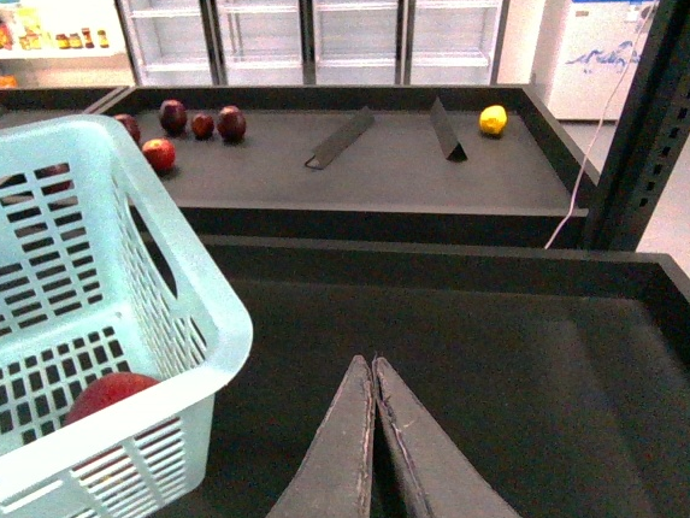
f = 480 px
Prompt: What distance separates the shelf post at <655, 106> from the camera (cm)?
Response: Roughly 60.7 centimeters.

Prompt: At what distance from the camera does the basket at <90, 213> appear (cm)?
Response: Roughly 40.8 centimeters.

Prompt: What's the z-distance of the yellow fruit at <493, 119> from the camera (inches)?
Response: Roughly 47.5 inches.

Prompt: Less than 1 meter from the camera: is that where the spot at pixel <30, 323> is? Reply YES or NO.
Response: YES.

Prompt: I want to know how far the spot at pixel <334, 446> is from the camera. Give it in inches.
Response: Roughly 2.8 inches.

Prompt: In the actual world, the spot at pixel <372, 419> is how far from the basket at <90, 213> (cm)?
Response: Roughly 40.2 centimeters.

